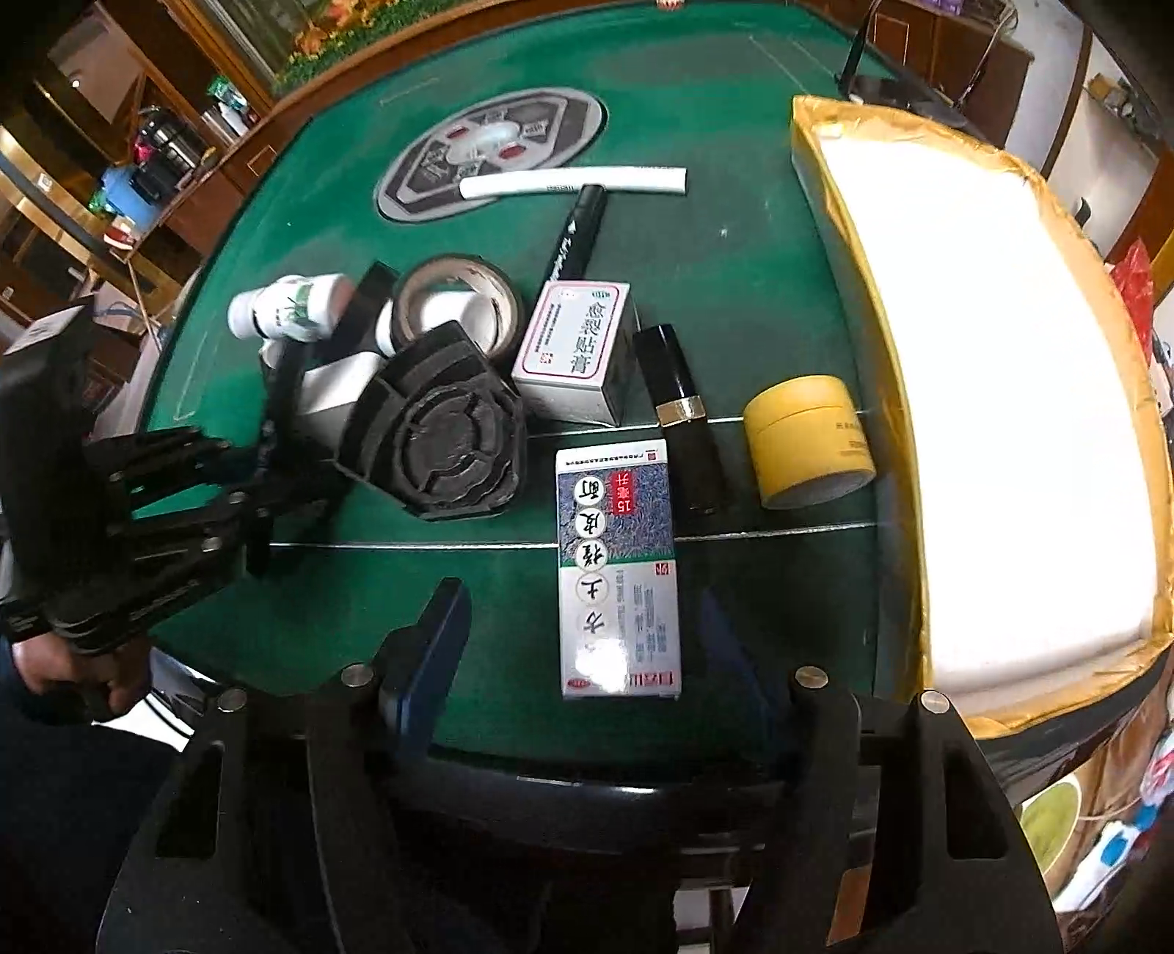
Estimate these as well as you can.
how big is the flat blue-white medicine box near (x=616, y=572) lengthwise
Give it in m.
0.074 meters end to end.
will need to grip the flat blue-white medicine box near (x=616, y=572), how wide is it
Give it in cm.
About 3.4 centimeters.
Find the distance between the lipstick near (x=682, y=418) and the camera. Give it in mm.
158 millimeters from the camera.
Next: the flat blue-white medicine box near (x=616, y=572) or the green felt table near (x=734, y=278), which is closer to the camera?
The flat blue-white medicine box, it seems.
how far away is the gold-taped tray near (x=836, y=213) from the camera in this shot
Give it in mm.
135 millimeters.
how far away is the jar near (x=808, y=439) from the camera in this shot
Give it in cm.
Close to 12.4 centimeters.
